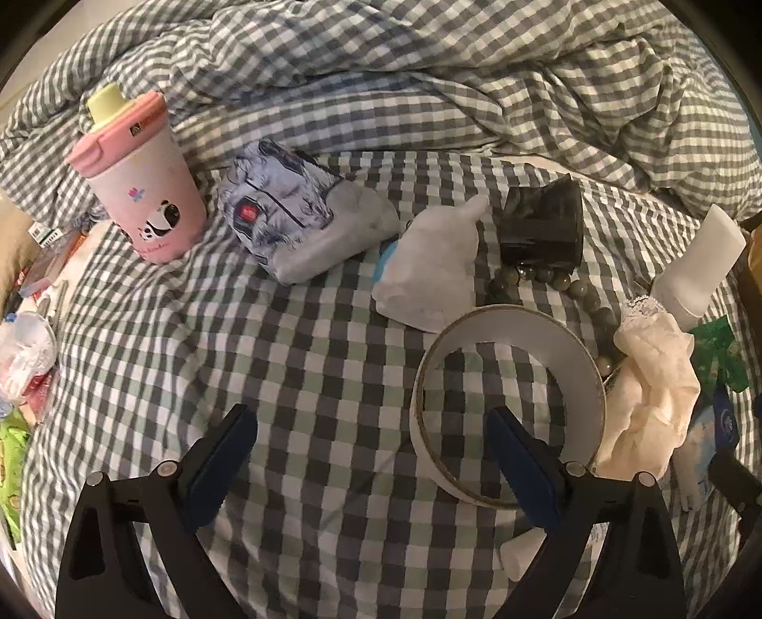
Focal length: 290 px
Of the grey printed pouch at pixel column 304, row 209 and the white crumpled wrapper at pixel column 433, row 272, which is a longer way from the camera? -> The grey printed pouch.
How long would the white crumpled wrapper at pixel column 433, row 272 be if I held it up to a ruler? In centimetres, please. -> 6 centimetres.
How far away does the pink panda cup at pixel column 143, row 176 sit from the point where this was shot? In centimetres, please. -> 14 centimetres.
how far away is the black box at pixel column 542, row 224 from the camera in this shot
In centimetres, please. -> 13 centimetres.
